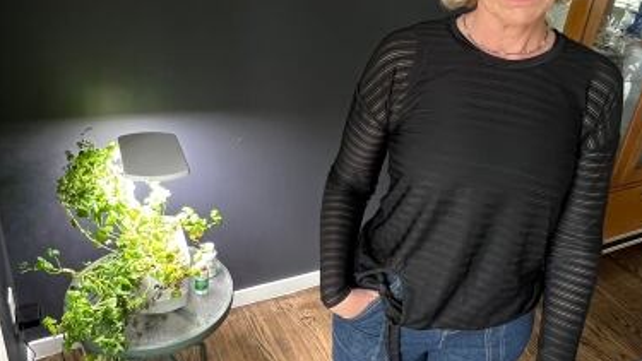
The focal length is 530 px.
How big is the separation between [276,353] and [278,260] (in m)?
0.35

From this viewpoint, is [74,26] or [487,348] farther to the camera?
[74,26]

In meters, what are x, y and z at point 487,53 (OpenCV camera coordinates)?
(0.26, -0.20, 0.83)

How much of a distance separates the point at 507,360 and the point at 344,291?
1.12ft

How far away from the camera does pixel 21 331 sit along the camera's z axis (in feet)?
5.42

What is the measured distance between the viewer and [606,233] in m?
2.34

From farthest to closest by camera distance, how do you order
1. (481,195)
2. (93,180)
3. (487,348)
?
(93,180), (487,348), (481,195)

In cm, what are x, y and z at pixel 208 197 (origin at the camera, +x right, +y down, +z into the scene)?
(-38, 6, 178)

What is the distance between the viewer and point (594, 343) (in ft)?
6.67

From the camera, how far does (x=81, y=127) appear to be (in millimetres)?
1483

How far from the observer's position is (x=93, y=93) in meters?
1.46

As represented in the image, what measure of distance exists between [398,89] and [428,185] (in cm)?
17

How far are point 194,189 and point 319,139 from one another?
0.48 meters

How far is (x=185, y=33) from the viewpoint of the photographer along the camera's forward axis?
4.96 feet

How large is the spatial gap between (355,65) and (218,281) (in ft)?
2.83

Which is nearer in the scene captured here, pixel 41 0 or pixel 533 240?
pixel 533 240

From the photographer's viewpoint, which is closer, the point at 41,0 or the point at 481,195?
the point at 481,195

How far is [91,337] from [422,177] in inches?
32.5

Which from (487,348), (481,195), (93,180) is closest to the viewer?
(481,195)

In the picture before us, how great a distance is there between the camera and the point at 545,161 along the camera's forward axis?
2.73 feet

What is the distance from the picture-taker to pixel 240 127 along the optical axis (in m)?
1.73

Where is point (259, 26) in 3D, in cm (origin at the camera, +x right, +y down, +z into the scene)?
(-19, -47, 161)

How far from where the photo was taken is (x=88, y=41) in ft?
4.59
